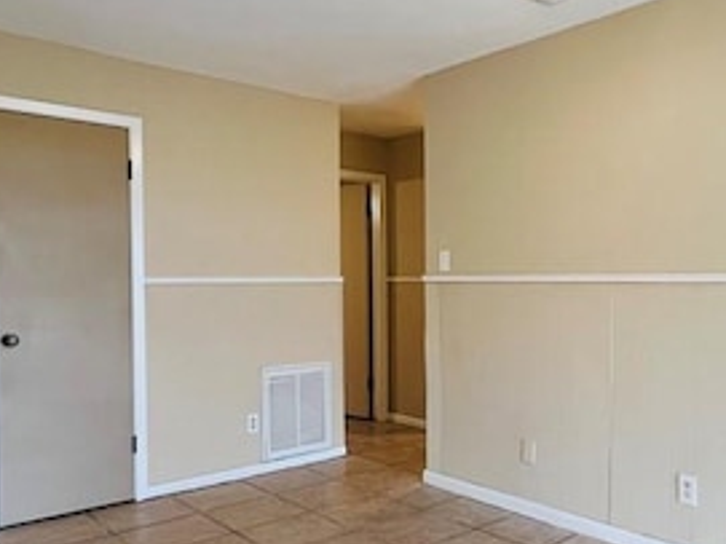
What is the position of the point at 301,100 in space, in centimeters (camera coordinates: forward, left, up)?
(488, 34, 112)

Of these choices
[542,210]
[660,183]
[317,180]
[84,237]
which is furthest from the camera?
[317,180]

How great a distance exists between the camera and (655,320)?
2.91m

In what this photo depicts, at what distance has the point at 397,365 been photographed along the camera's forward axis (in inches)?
245

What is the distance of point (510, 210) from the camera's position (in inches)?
146

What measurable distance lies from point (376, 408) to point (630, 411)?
3.55m

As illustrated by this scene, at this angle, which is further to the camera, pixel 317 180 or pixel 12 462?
pixel 317 180

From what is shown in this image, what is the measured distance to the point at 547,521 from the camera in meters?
3.41

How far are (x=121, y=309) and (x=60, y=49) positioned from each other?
1372mm

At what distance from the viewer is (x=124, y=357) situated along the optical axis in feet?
13.9

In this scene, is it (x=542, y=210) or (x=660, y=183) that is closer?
(x=660, y=183)

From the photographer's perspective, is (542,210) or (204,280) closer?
(542,210)

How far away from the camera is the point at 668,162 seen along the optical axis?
2864 mm

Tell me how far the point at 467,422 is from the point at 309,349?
4.37 feet

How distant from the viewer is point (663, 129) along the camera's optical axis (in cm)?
289

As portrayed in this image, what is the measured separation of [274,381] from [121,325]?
0.98 metres

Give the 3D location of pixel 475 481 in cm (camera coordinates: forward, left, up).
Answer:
(390, -66, -118)

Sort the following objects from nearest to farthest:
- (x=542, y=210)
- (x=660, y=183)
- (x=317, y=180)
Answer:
(x=660, y=183) < (x=542, y=210) < (x=317, y=180)

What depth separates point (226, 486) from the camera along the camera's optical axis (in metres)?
4.43

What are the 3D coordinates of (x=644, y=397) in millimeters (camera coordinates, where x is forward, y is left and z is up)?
(2949, -1265, -567)

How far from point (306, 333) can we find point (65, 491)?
5.22 ft

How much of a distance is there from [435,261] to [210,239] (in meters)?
1.35

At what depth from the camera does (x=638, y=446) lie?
2968 mm
